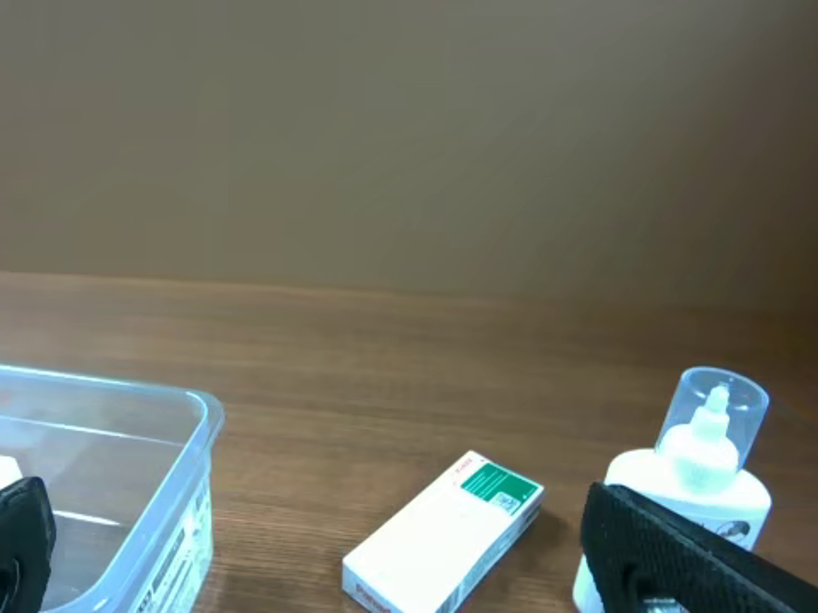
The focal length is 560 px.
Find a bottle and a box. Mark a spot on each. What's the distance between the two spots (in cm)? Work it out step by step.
Bottle: pixel (687, 474), depth ≈ 22.2 cm
Box: pixel (414, 569), depth ≈ 27.2 cm
Offset across the image ≈ 12.0 cm
Depth offset = 27.2 − 22.2 = 5.0 cm
Straight-line distance = √(offset across the image² + depth offset²) = √(12.0² + 5.0²) = 13.0 cm
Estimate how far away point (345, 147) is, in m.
0.57
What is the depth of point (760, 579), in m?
0.06
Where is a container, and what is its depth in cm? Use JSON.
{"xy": [111, 436], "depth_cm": 30.5}
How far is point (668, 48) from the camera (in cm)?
49.9
